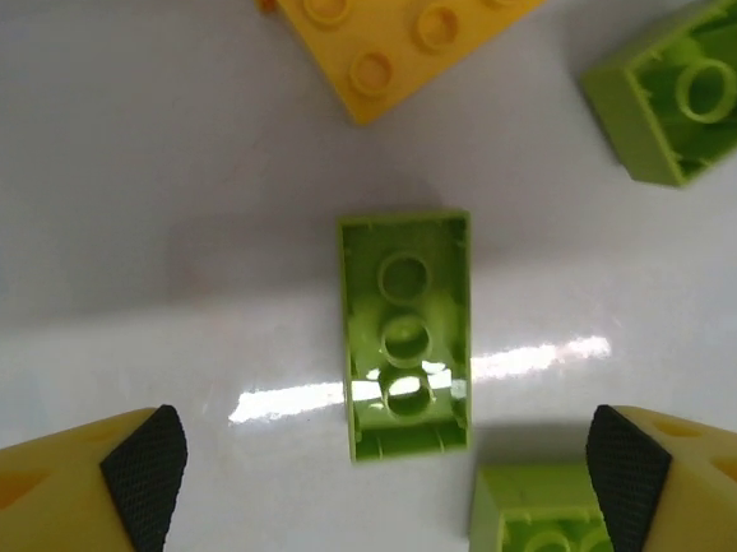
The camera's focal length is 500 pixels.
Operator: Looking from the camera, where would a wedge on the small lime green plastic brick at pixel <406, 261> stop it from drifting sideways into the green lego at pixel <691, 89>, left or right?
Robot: Right.
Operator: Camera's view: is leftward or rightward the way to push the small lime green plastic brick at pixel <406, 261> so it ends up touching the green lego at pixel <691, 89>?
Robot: Rightward.
